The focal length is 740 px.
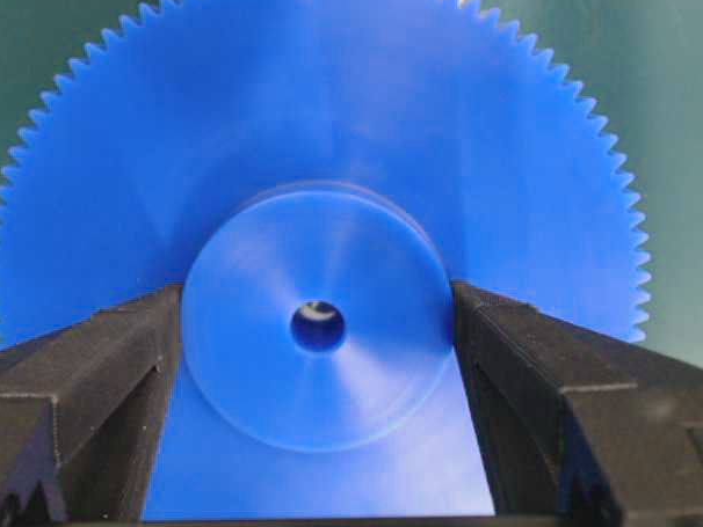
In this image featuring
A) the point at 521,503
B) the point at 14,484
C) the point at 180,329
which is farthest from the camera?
the point at 180,329

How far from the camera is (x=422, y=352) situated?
0.17 m

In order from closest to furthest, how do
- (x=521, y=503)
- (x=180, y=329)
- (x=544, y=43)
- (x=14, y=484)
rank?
(x=14, y=484) < (x=521, y=503) < (x=180, y=329) < (x=544, y=43)

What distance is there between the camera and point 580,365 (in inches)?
4.23

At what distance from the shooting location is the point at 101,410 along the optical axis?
115mm

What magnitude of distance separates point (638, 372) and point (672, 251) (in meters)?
0.17

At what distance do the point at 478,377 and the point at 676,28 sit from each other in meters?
0.15

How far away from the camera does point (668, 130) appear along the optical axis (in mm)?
242

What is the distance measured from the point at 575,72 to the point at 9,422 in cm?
20.3

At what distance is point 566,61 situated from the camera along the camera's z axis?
0.774ft

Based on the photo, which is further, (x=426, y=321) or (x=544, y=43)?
(x=544, y=43)

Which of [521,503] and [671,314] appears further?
[671,314]

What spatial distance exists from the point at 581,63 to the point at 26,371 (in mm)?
195

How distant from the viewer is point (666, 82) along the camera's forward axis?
23.8 centimetres

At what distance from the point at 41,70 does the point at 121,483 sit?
0.17 meters

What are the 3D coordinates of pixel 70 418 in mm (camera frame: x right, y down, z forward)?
(-40, 22, 103)

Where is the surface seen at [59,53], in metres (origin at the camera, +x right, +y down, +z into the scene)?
(-0.095, -0.069, 0.239)

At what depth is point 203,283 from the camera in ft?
0.53

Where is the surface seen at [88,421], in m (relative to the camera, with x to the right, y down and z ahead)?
(-0.039, 0.024, 0.110)

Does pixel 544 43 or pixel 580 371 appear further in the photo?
pixel 544 43

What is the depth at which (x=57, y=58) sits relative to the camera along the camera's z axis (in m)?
0.24

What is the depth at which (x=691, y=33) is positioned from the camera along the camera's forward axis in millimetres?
234

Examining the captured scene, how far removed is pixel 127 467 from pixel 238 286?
4.7 cm
